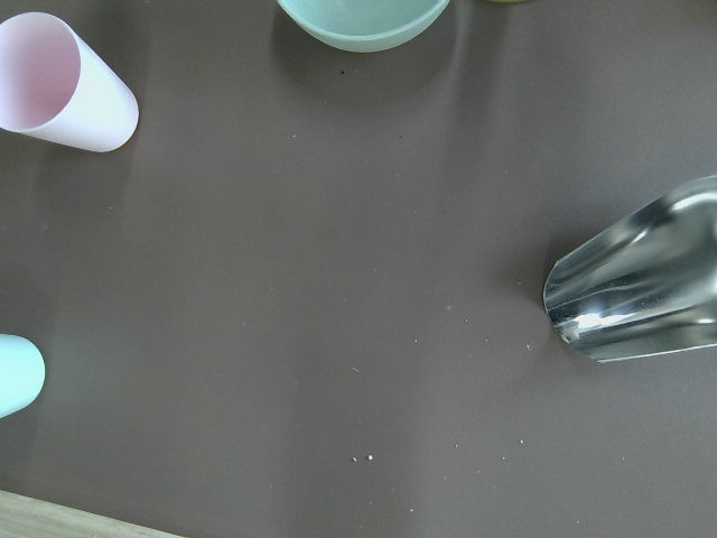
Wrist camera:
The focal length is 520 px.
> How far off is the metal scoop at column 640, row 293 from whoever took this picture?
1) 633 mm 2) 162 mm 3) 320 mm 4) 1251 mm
3
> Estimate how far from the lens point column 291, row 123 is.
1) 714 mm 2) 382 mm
2
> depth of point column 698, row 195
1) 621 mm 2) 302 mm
2
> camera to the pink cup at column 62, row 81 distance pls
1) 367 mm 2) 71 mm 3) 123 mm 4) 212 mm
1
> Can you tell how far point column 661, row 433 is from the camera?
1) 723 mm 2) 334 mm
2
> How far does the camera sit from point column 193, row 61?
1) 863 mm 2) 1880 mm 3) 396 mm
3
